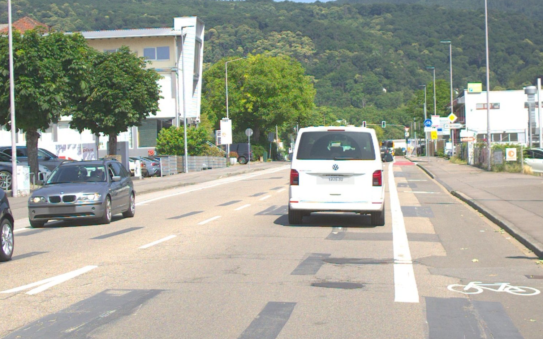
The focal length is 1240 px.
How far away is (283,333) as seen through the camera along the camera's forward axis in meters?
10.5

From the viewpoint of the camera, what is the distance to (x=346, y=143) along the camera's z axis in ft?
76.6

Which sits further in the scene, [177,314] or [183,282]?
[183,282]

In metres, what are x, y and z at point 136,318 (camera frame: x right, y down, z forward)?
(-1.23, 1.34, 11.22)

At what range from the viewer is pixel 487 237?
2158cm

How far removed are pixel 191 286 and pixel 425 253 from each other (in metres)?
5.64

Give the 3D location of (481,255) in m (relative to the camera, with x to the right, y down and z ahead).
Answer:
(3.14, 1.27, 18.55)

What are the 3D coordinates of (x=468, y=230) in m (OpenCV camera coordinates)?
(3.72, 1.15, 23.52)

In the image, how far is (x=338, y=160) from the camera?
23423mm

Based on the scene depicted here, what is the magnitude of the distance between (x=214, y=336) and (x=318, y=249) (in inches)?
339

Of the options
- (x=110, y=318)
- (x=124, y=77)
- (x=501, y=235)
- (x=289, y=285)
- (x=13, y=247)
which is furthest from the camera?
(x=124, y=77)

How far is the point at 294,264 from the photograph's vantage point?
1659 cm

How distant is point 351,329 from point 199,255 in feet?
23.9

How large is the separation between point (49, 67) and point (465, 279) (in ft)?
110

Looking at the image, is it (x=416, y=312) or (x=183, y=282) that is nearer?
(x=416, y=312)

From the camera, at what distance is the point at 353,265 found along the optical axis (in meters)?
16.9

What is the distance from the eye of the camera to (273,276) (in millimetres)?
15068

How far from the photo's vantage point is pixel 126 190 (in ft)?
90.1

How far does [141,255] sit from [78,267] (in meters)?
2.02

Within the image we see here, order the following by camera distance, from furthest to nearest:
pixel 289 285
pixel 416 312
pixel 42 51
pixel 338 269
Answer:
1. pixel 42 51
2. pixel 338 269
3. pixel 289 285
4. pixel 416 312

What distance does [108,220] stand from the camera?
28.2m

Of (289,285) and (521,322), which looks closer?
(521,322)

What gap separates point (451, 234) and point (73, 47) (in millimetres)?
28120
